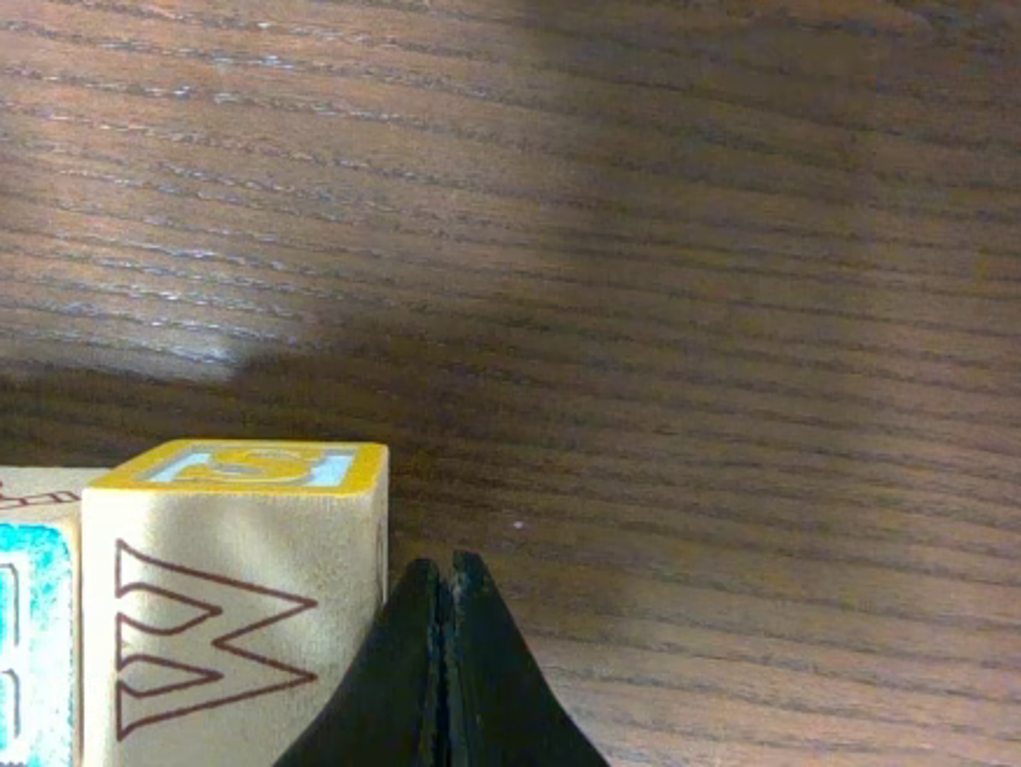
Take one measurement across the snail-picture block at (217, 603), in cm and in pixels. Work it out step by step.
True size: about 3.0 cm
Endpoints: (85, 603), (379, 603)
Size in pixels = 379 - 85 = 294 px
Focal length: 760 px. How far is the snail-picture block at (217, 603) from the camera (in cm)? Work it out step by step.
Depth = focal length * true size / size in pixels = 760 * 3.0 / 294 = 7.8 cm
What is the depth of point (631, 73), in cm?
10.6
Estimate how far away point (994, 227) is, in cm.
10.7
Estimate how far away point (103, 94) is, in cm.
10.5
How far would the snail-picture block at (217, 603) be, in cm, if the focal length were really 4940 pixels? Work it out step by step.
Depth = focal length * true size / size in pixels = 4940 * 3.0 / 294 = 50.4 cm
